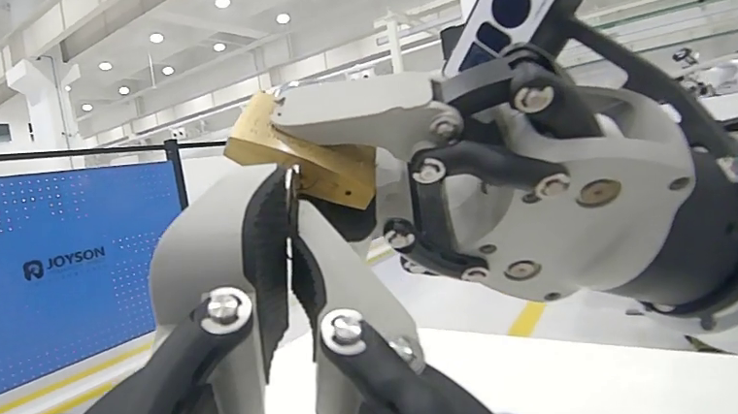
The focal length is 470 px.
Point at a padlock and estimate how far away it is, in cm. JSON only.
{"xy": [288, 151], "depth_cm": 13.5}
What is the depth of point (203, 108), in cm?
630.2
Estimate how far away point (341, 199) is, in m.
0.139
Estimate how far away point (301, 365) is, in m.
0.642
